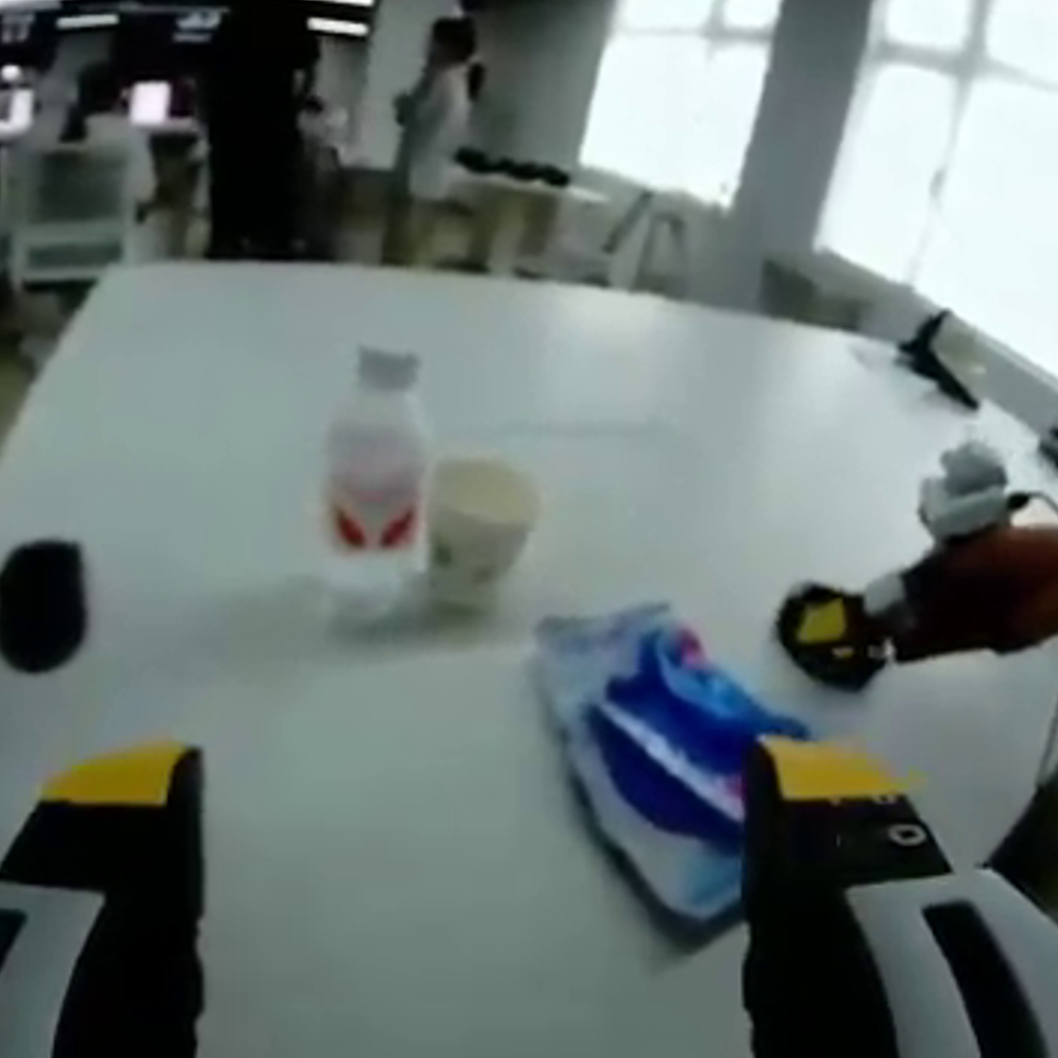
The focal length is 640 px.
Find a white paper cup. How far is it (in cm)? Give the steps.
Pixel: (485, 506)
Edges: (482, 461), (482, 605)
Size in pixels = 605 − 461 = 144 px
Physical size ≈ 9.4 cm
Depth = focal length × physical size / size in pixels = 640 × 9.4 / 144 = 41.8 cm
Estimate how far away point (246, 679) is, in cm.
33.2
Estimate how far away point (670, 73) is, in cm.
345.5
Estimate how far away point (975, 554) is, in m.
0.319
